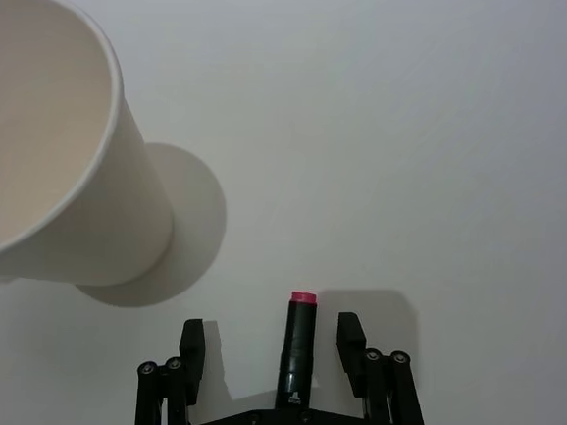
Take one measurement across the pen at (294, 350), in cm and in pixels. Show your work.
Actual size ≈ 1.4 cm
Edges: (283, 349), (313, 353)
Apparent size = √((313 - 283)² + (353 - 349)²) = 30 px
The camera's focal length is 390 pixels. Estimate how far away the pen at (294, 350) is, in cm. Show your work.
Depth = focal length · actual size / apparent size = 390 · 1.4 / 30 = 18.2 cm
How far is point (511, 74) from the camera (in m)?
0.24
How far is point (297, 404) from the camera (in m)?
0.17
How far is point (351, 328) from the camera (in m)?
0.16
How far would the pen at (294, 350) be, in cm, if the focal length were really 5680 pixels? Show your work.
Depth = focal length · actual size / apparent size = 5680 · 1.4 / 30 = 265.1 cm
